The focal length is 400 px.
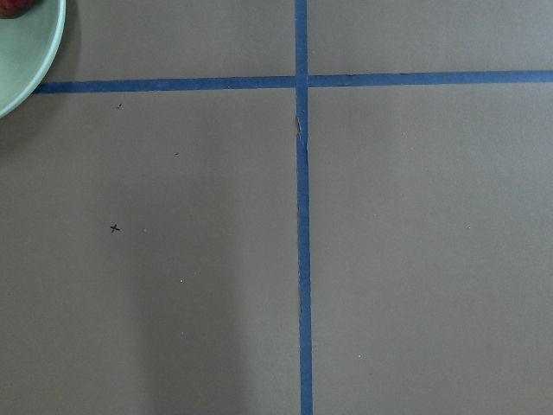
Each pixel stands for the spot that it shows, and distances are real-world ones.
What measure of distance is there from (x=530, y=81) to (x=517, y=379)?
0.258 m

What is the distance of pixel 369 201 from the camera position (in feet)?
1.131

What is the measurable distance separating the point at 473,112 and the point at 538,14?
101 mm

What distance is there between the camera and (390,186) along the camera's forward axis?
344 millimetres

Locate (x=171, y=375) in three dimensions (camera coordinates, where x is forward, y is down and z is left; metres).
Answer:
(0.352, 0.149, 0.093)

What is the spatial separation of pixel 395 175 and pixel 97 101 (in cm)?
26.5

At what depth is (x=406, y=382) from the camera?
1.141 ft

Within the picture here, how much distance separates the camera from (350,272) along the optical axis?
0.347 meters

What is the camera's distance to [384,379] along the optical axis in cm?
34.8

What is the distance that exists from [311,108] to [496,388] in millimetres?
292

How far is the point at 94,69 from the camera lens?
0.345 m

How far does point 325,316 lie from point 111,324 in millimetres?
187

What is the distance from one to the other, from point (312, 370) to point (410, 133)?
22.2 centimetres

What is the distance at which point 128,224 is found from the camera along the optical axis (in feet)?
1.144

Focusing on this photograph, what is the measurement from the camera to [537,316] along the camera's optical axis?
1.131 ft

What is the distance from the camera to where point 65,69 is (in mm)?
346

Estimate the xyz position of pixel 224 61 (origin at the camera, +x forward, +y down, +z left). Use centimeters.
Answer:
(34.3, -12.4, 4.6)

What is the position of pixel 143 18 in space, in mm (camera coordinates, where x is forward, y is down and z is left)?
(344, -162, 115)
